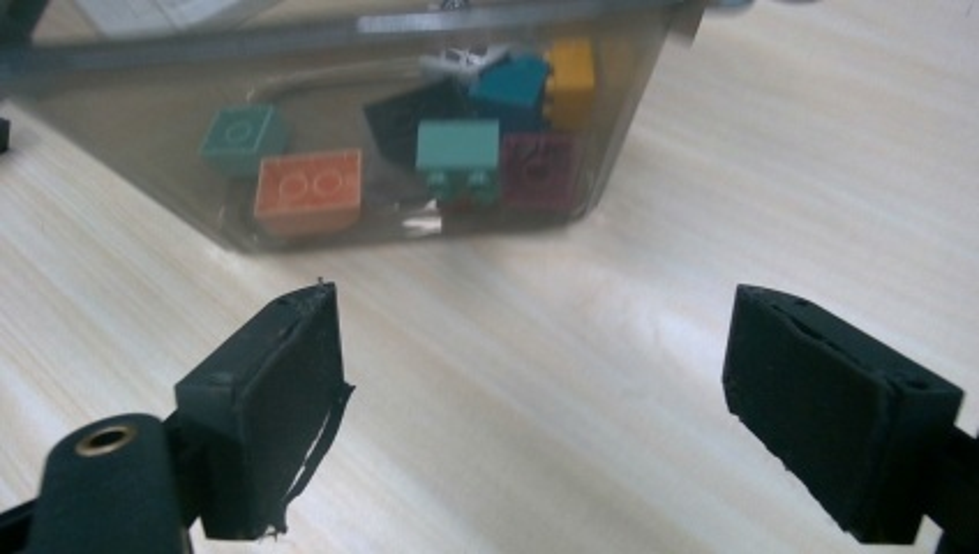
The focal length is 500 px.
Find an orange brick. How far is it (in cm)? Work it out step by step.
Pixel: (308, 199)
Endpoints: (258, 199), (361, 189)
Span in the image = sqrt((361 - 258)^2 + (199 - 189)^2) = 103 px
Physical span: about 4.2 cm
Depth = focal length * physical span / span in the image = 500 * 4.2 / 103 = 20.4 cm
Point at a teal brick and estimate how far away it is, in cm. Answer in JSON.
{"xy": [245, 137], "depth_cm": 16.6}
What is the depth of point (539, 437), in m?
0.200
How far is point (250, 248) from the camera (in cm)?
24.1
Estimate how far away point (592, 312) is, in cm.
22.3
